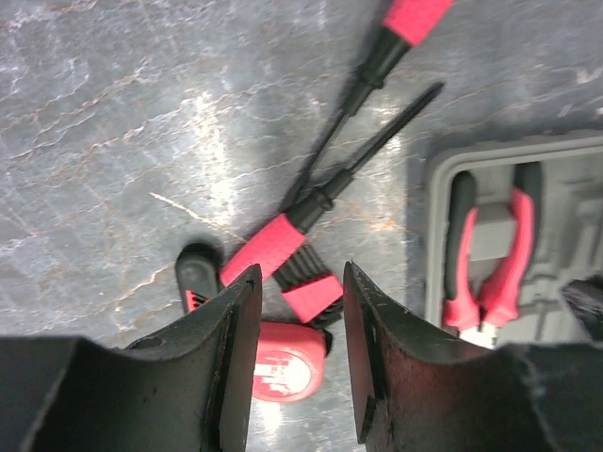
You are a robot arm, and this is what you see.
**distance camera the point at (512,301)
I need it in metres. A rough figure will do. Return JSON.**
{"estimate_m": 0.23}

**Given the point at (122,140) and the point at (371,428), return the one farther from the camera. Return JSON.**
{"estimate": "point at (122,140)"}

**Give the depth of the point at (318,33) relative to the camera. I need it in metres. A rough figure will do. Return JSON.**
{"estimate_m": 0.18}

**How far is the point at (148,127) from where the picture was taken? I need it in metres. A rough figure will do. Return JSON.**
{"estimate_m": 0.19}

**How far into the scene is the point at (303,134), counting from the camera? I need it in metres. A rough figure will do. Return JSON.**
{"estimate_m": 0.20}

**Give me the depth of the point at (562,104). I need it in metres. A rough figure will do. Return JSON.**
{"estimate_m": 0.20}

